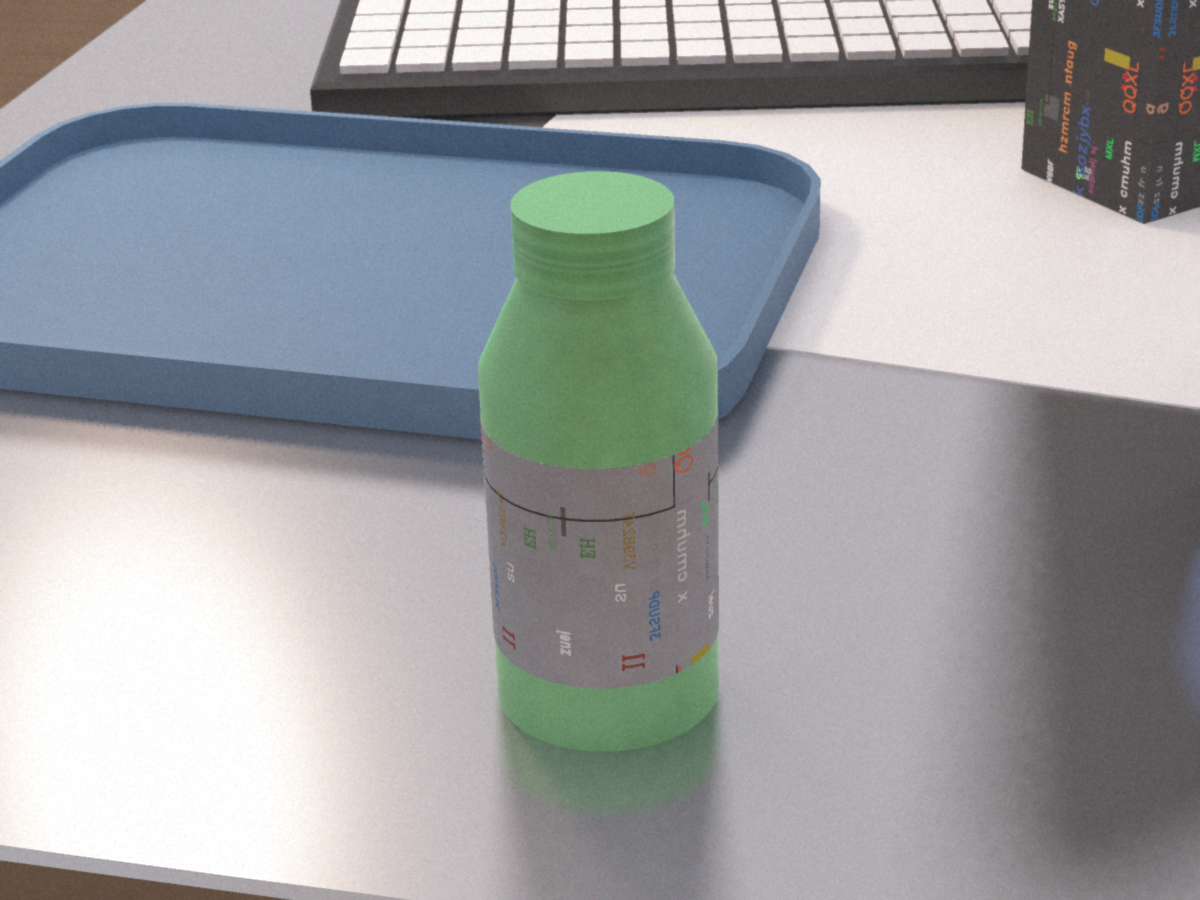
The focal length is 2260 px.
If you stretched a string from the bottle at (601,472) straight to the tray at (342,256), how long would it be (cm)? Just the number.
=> 25.8
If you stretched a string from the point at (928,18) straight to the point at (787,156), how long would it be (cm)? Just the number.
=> 13.4
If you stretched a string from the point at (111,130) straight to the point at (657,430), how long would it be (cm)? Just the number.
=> 38.2
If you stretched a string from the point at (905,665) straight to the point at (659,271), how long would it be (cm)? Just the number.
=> 10.9
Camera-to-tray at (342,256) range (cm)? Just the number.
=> 65.4
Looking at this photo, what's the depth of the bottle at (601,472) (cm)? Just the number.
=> 41.4
